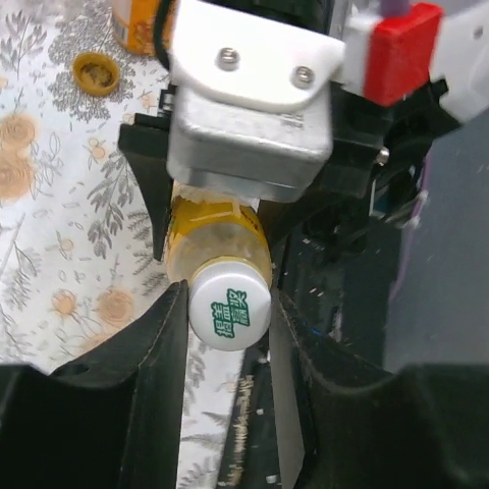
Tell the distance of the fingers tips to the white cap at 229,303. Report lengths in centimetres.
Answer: 1.0
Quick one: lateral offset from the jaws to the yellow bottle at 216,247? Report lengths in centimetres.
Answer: 0.6 to the left
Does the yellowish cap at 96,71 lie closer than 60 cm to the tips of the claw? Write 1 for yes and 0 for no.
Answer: 1
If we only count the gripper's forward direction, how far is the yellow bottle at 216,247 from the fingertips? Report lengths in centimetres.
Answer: 2.6
